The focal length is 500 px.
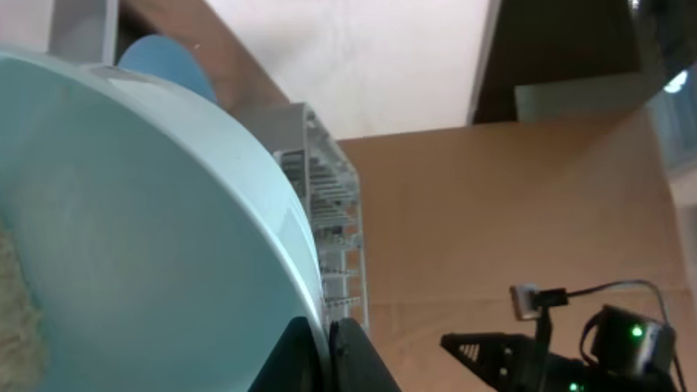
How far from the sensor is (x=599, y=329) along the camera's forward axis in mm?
559

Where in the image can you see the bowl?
(153, 258)

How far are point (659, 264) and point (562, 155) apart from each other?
303 mm

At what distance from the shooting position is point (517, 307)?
60.2 centimetres

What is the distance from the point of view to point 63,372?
145mm

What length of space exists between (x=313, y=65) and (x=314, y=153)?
162mm

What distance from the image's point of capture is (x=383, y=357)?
118.4 centimetres

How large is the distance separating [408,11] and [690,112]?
179.1cm

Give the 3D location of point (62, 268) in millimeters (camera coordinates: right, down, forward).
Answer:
(-83, 21, 140)

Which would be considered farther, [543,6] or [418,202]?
[418,202]

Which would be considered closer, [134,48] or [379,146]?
[134,48]

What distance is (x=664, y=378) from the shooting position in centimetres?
53.9

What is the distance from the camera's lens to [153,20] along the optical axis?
469mm

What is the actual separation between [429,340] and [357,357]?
1151 millimetres

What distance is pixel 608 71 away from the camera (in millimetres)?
1066

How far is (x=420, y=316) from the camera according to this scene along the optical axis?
1.18 metres

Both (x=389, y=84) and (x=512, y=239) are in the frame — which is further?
(x=512, y=239)

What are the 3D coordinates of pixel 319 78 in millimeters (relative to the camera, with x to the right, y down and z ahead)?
(-53, -209, 875)
